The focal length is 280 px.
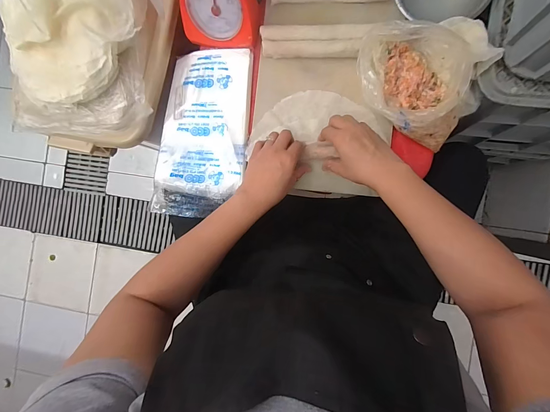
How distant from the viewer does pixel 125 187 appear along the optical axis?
1.25 m

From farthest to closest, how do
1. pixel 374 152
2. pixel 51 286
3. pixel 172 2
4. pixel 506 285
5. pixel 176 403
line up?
1. pixel 51 286
2. pixel 172 2
3. pixel 374 152
4. pixel 506 285
5. pixel 176 403

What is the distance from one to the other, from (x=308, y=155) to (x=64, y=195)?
127.7cm

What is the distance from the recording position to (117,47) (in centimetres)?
51.4

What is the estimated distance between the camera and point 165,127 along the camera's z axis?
57.7 cm

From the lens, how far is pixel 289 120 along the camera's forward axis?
1.787ft

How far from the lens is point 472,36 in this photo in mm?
440

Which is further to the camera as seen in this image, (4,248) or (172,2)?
(4,248)

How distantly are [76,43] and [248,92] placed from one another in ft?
1.02

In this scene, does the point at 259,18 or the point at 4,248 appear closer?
the point at 259,18

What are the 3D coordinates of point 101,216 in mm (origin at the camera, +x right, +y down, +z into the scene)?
(-769, 45, 1252)

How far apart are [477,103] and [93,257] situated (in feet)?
4.68

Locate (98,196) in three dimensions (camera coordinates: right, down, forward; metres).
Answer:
(-0.789, -0.042, 1.262)

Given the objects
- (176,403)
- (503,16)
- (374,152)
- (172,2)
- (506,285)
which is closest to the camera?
(176,403)

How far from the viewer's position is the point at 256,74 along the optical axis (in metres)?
0.56

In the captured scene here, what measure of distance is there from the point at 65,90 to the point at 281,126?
0.41 meters

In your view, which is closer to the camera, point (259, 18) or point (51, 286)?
point (259, 18)

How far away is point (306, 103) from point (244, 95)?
0.12 metres

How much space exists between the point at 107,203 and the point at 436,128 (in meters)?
1.28

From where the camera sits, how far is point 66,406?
0.717ft

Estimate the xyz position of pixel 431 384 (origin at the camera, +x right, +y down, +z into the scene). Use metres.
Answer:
(0.114, 0.130, 0.206)

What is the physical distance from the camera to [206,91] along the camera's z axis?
1.826ft

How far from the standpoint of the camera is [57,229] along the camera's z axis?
1281 mm
